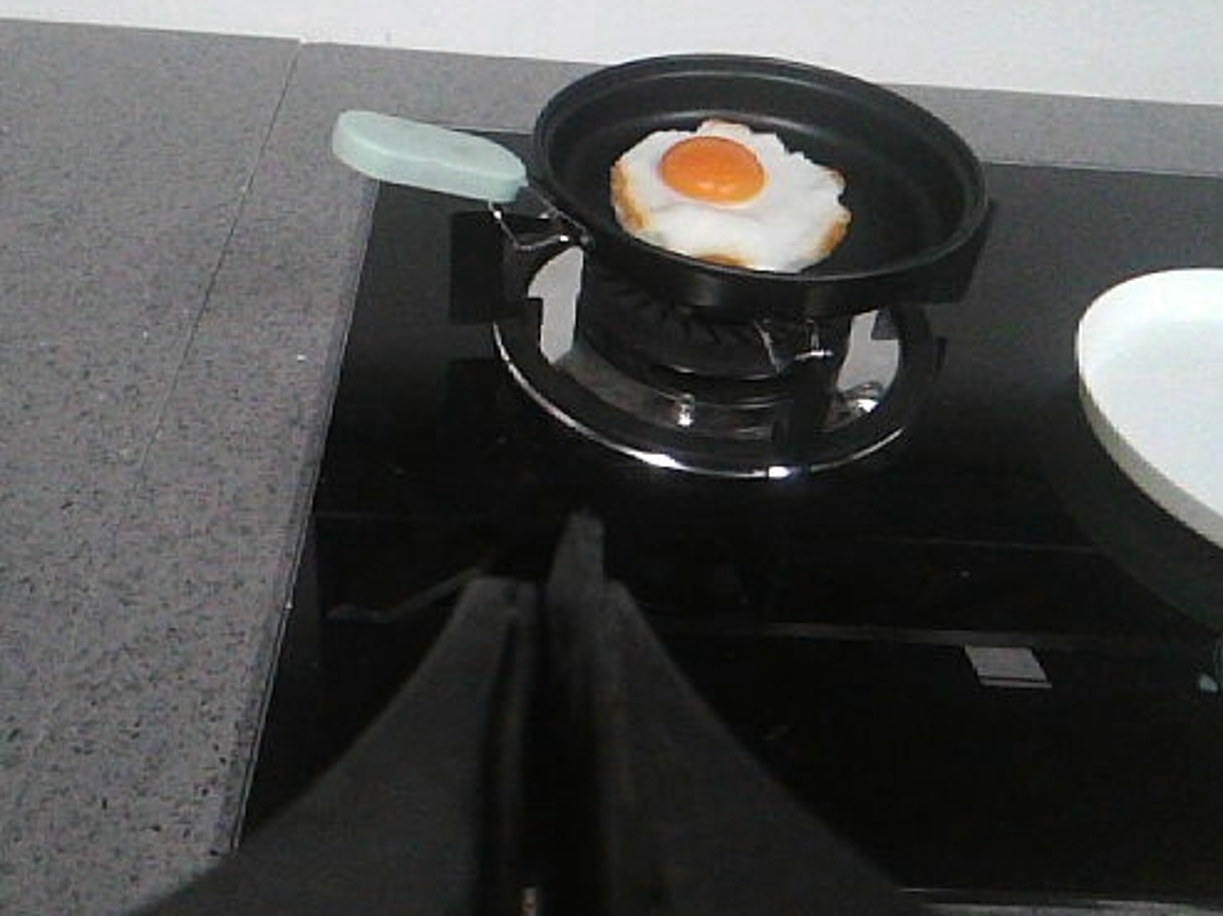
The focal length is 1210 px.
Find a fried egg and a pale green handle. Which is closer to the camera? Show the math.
Fried egg: at (718, 194), depth ≈ 44.7 cm
Pale green handle: at (388, 147), depth ≈ 37.4 cm
Depths: 37.4 < 44.7
Answer: pale green handle
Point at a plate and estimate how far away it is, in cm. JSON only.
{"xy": [1214, 371], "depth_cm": 50.5}
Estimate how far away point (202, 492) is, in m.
0.416
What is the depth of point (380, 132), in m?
0.379
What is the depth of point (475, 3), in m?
0.694
